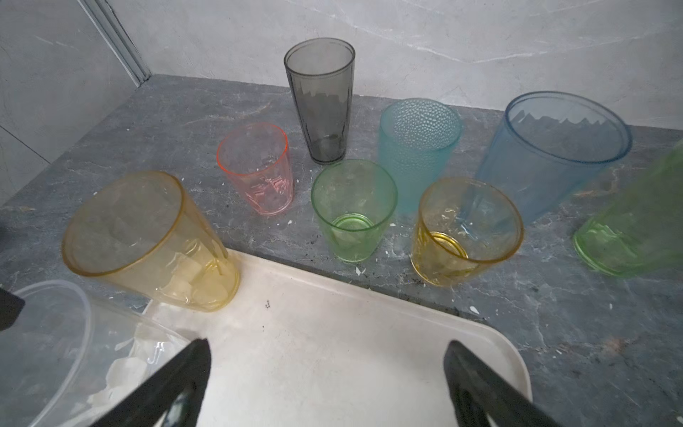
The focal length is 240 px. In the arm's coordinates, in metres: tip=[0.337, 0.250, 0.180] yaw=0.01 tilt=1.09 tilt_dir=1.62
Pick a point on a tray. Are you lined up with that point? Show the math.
Tray: at (328, 353)
Where the gripper would land if lowered vertically: (343, 380)
Error right in the picture ≈ -0.015 m
Error up in the picture ≈ 0.021 m
Picture right, in the arm's axes = (cos(yaw), sin(yaw)) = (cos(0.01), sin(0.01)) = (1.000, 0.010)
Picture up, in the arm's axes = (-sin(yaw), cos(yaw)) = (-0.010, 1.000)
Move = error right × picture right + error up × picture up = -0.015 × (1.000, 0.010) + 0.021 × (-0.010, 1.000) = (-0.015, 0.021) m
New position = tip + move = (0.337, 0.250) + (-0.015, 0.021) = (0.322, 0.271) m
Length of the move = √((-0.015)² + 0.021²) = 0.026 m
Lined up (within 0.02 m)? 0.026 ≥ 0.02, so no
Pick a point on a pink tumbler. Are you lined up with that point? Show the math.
Pink tumbler: at (266, 190)
Where the gripper would land if lowered vertically: (343, 380)
Error right in the picture ≈ -0.083 m
Error up in the picture ≈ 0.171 m
Picture right, in the arm's axes = (cos(yaw), sin(yaw)) = (cos(0.01), sin(0.01)) = (1.000, 0.010)
Picture up, in the arm's axes = (-sin(yaw), cos(yaw)) = (-0.010, 1.000)
Move = error right × picture right + error up × picture up = -0.083 × (1.000, 0.010) + 0.171 × (-0.010, 1.000) = (-0.085, 0.170) m
New position = tip + move = (0.337, 0.250) + (-0.085, 0.170) = (0.252, 0.420) m
Length of the move = √((-0.085)² + 0.170²) = 0.190 m
Lined up (within 0.02 m)? 0.190 ≥ 0.02, so no
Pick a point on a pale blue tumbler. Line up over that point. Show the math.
Pale blue tumbler: at (560, 137)
Where the gripper would land if lowered vertically: (343, 380)
Error right in the picture ≈ 0.206 m
Error up in the picture ≈ 0.167 m
Picture right, in the arm's axes = (cos(yaw), sin(yaw)) = (cos(0.01), sin(0.01)) = (1.000, 0.010)
Picture up, in the arm's axes = (-sin(yaw), cos(yaw)) = (-0.010, 1.000)
Move = error right × picture right + error up × picture up = 0.206 × (1.000, 0.010) + 0.167 × (-0.010, 1.000) = (0.204, 0.169) m
New position = tip + move = (0.337, 0.250) + (0.204, 0.169) = (0.541, 0.419) m
Length of the move = √(0.204² + 0.169²) = 0.265 m
Lined up to begin with (within 0.02 m)? 0.265 ≥ 0.02, so no
